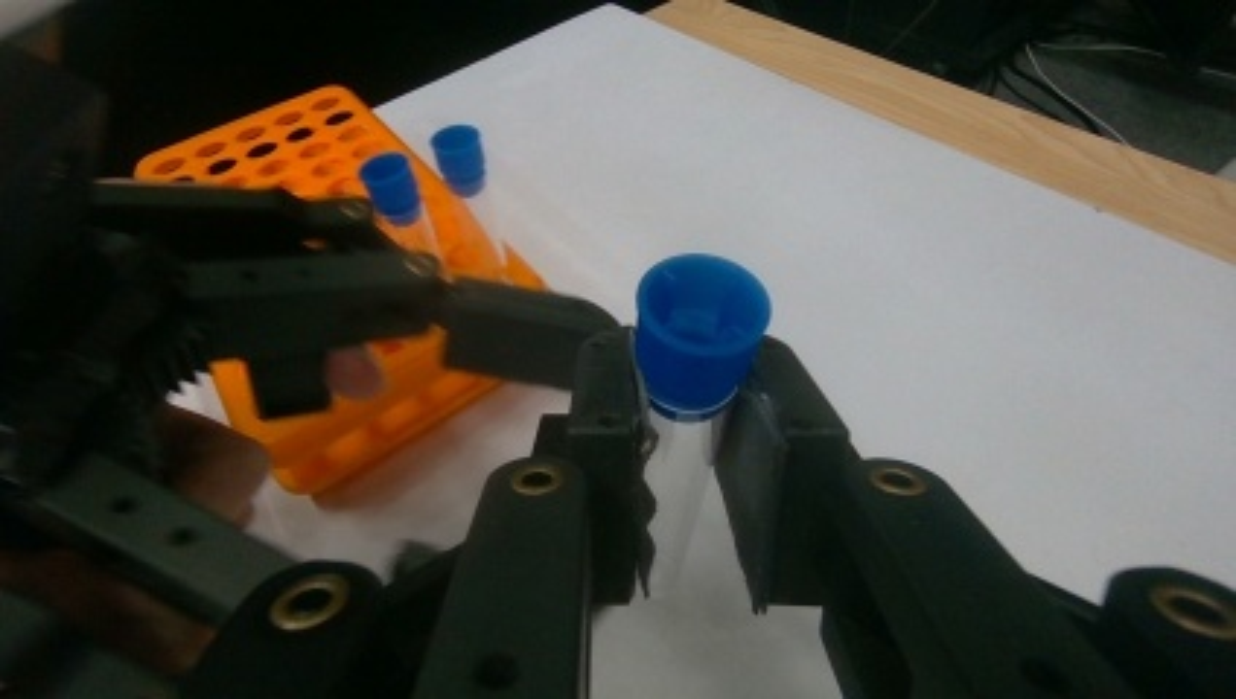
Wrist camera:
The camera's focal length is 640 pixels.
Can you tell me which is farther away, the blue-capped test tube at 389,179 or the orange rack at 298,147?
The orange rack
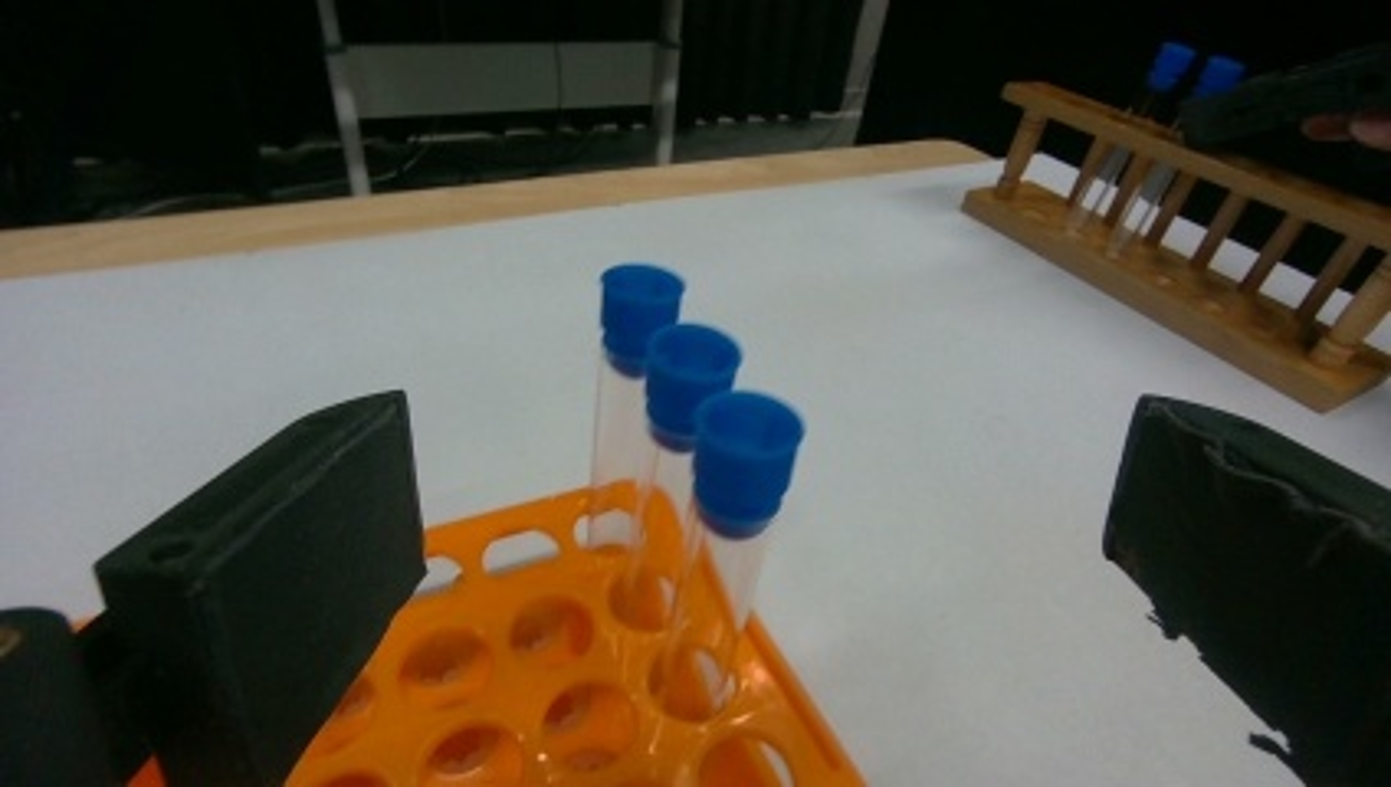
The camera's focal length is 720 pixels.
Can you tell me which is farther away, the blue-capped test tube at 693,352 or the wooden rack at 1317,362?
The wooden rack
